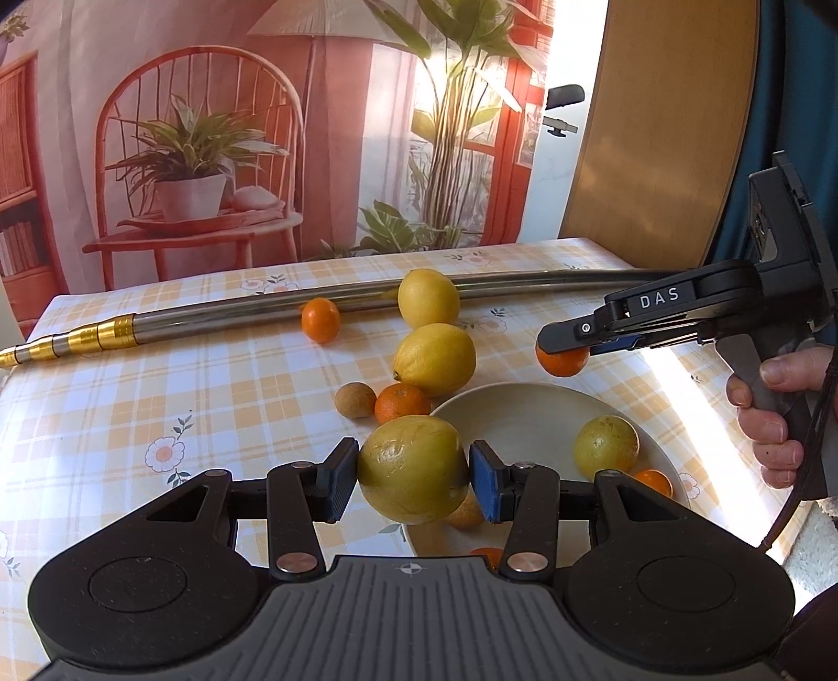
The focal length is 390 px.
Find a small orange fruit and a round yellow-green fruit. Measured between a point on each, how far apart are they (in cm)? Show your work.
Small orange fruit: pixel (321, 315), depth ≈ 32.7 cm
Round yellow-green fruit: pixel (411, 462), depth ≈ 13.2 cm
Difference across the image ≈ 10.4 cm
Depth difference = 32.7 - 13.2 = 19.5 cm
Straight-line distance = sqrt(difference across the image^2 + depth difference^2) = sqrt(10.4^2 + 19.5^2) = 22.1 cm
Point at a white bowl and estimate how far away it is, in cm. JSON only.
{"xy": [528, 421], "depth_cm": 28.2}
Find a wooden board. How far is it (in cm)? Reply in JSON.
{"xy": [670, 102], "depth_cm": 49.1}
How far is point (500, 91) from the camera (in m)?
0.655
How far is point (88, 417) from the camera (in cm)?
23.2
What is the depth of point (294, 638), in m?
0.042
